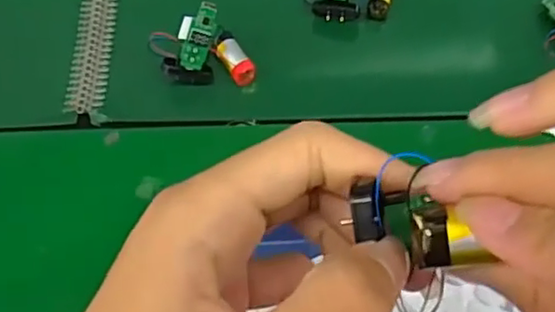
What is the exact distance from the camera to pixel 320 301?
134 mm

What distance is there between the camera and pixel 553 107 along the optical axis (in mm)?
145

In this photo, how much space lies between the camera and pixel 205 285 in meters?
0.155

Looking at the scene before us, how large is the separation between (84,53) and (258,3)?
12.7cm

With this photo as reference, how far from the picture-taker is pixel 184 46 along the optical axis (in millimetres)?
406

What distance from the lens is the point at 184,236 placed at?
0.504 feet

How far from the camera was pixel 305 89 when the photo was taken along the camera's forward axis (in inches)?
17.30

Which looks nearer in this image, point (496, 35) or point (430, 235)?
point (430, 235)

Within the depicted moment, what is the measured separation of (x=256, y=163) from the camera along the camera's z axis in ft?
0.548

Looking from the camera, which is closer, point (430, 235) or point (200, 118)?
point (430, 235)

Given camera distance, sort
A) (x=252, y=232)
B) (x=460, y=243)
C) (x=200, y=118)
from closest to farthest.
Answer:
(x=460, y=243), (x=252, y=232), (x=200, y=118)

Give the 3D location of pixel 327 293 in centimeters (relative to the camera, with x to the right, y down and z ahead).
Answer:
(1.1, 3.0, 13.4)

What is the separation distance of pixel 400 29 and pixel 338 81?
6.1cm

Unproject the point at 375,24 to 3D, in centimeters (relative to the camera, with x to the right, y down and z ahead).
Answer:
(7.1, -9.5, 45.0)

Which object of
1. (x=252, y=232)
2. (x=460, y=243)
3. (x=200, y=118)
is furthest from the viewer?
(x=200, y=118)

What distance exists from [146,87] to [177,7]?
7.0 cm

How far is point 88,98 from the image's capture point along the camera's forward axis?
42.8cm

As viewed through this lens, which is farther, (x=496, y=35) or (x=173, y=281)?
(x=496, y=35)

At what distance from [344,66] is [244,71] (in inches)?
2.93

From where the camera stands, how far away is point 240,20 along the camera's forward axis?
0.458m

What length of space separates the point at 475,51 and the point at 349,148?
29.2 centimetres

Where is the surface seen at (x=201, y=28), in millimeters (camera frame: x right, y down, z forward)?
(-47, -80, 401)

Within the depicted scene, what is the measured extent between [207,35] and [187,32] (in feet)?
0.040
